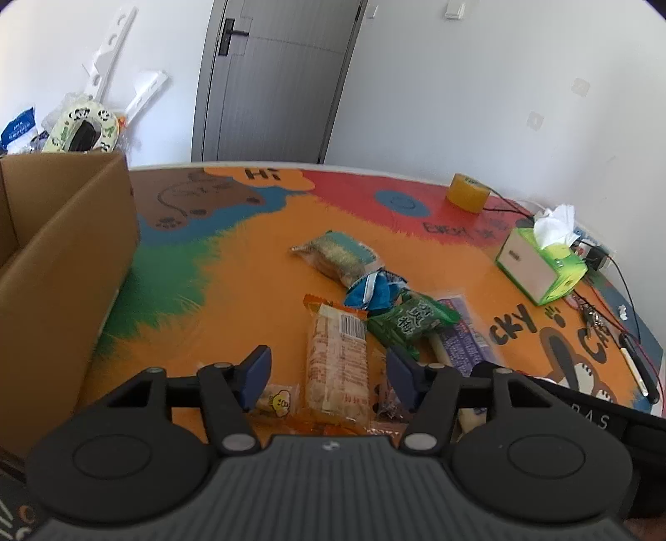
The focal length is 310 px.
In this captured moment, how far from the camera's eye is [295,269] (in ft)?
0.883

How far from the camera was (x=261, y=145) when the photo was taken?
1.695 meters

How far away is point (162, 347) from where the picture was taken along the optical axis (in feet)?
0.572

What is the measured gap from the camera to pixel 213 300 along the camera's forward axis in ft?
0.712

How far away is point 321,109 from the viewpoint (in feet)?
5.522

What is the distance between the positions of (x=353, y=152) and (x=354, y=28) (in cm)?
79.2

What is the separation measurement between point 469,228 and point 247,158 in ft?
5.218

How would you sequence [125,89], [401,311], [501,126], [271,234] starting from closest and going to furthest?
[401,311] < [271,234] < [501,126] < [125,89]

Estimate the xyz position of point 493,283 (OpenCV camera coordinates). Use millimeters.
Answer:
(197, 6, 335)

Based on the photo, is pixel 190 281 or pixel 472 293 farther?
pixel 472 293

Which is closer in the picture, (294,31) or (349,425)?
(349,425)

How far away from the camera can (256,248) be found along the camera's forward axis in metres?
0.279

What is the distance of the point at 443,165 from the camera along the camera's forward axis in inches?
40.48

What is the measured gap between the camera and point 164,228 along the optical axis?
0.884ft

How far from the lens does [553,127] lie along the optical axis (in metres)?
0.613

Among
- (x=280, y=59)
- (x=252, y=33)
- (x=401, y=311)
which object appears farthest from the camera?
(x=280, y=59)

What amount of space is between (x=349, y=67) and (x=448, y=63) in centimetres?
80.8

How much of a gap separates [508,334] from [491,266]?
0.417ft

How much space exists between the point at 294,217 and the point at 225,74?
1.508 meters

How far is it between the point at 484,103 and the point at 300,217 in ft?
2.880

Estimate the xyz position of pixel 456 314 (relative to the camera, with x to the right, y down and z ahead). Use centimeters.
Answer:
(9.1, 2.6, 20.9)

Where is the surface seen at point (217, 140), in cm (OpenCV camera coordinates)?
(-63.9, -79.3, 156.6)

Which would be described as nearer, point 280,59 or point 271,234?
point 271,234
